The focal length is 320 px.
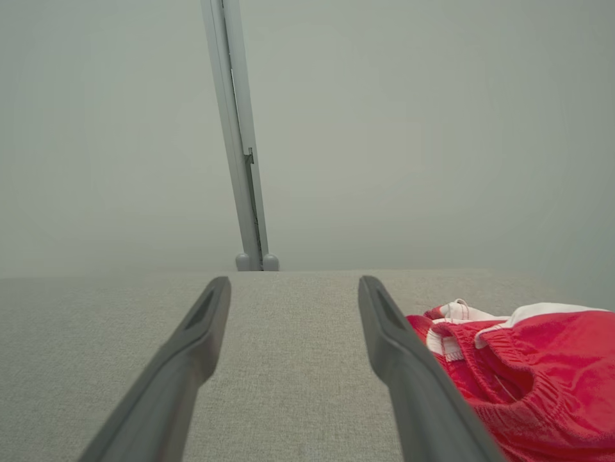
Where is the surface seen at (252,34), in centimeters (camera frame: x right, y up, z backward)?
(-10.8, 37.6, -62.9)

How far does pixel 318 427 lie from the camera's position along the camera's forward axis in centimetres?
23.6

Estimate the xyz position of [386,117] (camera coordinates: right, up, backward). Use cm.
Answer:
(15.7, 22.7, -66.5)

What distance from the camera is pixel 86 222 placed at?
2.665ft

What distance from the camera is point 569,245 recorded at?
73.1 cm

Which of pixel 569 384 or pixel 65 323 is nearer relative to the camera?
pixel 569 384

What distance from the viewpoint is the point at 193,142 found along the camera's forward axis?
720mm

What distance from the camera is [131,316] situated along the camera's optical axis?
1.232 ft

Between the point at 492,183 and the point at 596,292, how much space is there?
39.7 centimetres

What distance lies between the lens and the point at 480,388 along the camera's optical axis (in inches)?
8.73

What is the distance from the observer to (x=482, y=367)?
23.5 centimetres

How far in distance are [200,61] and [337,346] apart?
62.7 centimetres

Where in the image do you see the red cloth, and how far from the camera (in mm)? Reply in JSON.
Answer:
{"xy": [571, 366], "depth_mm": 209}

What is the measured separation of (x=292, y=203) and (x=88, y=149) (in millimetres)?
506

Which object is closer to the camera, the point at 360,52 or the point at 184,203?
the point at 360,52

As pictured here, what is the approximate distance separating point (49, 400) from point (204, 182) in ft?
1.85

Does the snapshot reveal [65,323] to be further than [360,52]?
No

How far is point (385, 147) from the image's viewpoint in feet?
2.26
